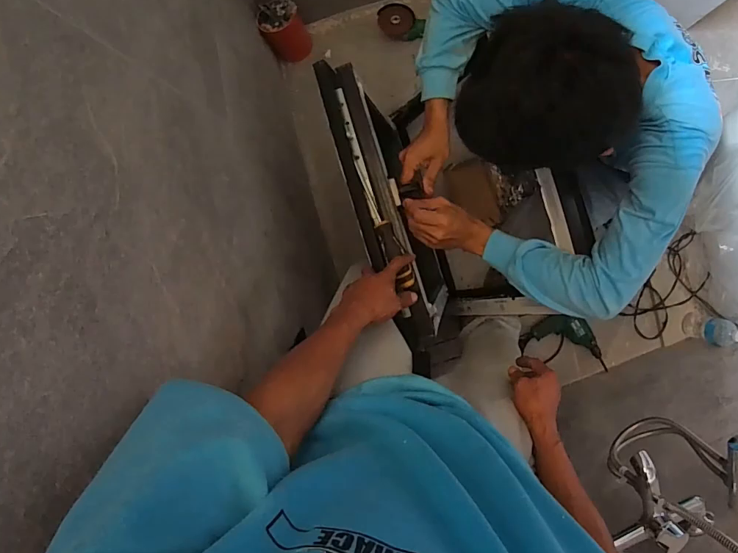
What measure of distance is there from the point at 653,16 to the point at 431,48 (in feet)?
1.244

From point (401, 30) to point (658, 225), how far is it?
93.1 cm

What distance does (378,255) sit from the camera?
701 mm

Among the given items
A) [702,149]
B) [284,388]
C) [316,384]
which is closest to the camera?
[284,388]

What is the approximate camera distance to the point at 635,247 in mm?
576

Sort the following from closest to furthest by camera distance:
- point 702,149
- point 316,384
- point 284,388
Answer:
point 284,388 < point 316,384 < point 702,149

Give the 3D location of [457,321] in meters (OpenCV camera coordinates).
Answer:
(0.227, 0.116, 1.147)

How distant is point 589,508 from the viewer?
1.328 feet

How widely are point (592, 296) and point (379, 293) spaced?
1.069ft

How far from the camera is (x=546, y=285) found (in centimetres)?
65.4

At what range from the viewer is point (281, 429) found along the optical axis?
0.359 m

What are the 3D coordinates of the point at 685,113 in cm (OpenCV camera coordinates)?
(42.4, -24.1, 48.2)

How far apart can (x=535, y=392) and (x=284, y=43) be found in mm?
1090

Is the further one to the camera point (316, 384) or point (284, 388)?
point (316, 384)

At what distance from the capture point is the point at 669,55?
49.9 centimetres

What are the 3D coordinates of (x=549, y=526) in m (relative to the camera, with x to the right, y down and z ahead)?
(0.138, 0.199, 0.297)

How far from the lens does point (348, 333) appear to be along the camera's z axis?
499 mm

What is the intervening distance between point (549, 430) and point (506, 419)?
5.8 centimetres

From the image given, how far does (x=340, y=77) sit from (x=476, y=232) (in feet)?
1.138

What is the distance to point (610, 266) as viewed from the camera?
0.603 metres

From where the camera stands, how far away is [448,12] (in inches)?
26.96

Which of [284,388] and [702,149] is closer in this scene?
[284,388]
